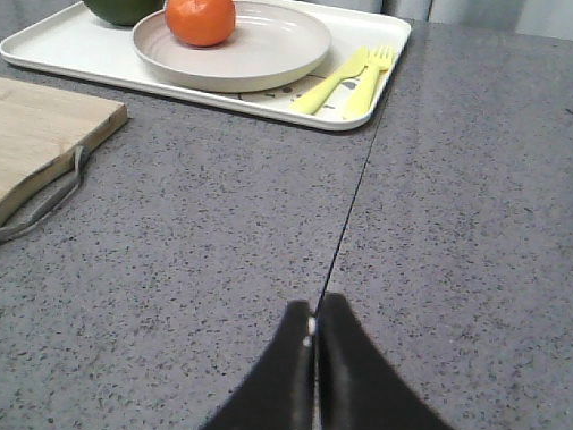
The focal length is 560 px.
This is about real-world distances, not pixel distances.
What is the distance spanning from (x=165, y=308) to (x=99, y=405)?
0.063 meters

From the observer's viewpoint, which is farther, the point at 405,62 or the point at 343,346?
the point at 405,62

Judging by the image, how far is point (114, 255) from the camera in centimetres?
35.7

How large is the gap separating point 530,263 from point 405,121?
0.184 m

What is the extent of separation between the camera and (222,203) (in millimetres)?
397

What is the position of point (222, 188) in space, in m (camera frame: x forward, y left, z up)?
(0.411, 0.046, 0.019)

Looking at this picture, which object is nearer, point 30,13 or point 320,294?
point 320,294

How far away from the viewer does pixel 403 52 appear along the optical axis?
60.8 centimetres

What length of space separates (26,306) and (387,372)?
291mm

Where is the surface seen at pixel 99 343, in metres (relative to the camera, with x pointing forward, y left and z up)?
(0.307, 0.099, -0.068)

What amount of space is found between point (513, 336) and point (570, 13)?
504mm

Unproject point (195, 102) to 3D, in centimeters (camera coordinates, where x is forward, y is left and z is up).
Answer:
(51.0, 8.3, 10.3)

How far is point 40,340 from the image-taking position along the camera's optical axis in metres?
0.308

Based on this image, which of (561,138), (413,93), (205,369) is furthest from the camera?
(413,93)

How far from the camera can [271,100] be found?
1.673ft

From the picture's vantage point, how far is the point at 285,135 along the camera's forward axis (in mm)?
470

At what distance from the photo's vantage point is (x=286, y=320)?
0.338 feet

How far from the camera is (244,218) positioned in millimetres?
386

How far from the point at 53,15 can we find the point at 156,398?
19.46 inches

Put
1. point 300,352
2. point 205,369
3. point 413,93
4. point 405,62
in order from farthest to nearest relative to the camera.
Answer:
point 405,62 → point 413,93 → point 205,369 → point 300,352

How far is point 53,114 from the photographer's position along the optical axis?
1.495ft

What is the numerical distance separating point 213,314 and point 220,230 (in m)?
0.070

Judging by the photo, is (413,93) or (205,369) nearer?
(205,369)
